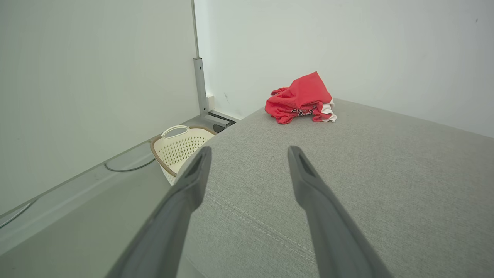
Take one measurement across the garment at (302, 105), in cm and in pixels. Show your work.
Real span ~ 13.9 cm
Endpoints: (272, 117), (330, 94)
Span in the image = sqrt((330 - 272)**2 + (117 - 94)**2) = 62 px
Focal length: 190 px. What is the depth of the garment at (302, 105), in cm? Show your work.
Depth = focal length * real span / span in the image = 190 * 13.9 / 62 = 42.6 cm
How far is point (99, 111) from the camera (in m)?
0.627
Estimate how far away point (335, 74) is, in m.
0.682
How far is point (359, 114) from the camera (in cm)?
43.8
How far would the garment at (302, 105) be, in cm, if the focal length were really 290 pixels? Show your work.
Depth = focal length * real span / span in the image = 290 * 13.9 / 62 = 65.0 cm
